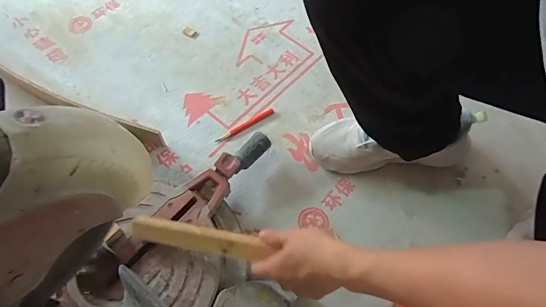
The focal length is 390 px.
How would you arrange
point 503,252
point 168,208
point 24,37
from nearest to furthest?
point 503,252 → point 168,208 → point 24,37

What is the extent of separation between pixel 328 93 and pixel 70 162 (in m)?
0.583

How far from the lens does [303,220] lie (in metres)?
0.671

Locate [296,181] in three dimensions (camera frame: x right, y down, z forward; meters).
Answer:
(0.043, 0.052, 0.705)

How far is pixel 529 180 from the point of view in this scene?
69.2 cm

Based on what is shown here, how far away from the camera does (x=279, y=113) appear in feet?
2.538

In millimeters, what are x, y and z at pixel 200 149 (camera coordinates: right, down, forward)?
(-137, -8, 732)

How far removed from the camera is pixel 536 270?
0.952 ft

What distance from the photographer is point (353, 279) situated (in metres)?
0.410

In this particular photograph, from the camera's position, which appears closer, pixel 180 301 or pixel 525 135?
pixel 180 301

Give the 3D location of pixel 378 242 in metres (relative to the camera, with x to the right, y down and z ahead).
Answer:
(0.175, 0.148, 0.643)

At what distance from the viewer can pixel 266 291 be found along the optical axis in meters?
0.550

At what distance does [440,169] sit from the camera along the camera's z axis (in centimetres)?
70.9

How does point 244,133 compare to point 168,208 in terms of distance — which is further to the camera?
point 244,133

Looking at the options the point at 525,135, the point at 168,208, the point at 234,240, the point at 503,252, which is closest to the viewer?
the point at 503,252

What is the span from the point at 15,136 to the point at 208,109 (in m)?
0.522

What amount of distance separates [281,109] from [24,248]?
542 mm

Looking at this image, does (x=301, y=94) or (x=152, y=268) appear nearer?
(x=152, y=268)

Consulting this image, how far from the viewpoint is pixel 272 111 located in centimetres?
77.6

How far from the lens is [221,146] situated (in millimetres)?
733

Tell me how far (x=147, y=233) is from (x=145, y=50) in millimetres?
458

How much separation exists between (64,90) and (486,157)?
32.91 inches

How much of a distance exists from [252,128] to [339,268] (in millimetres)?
393
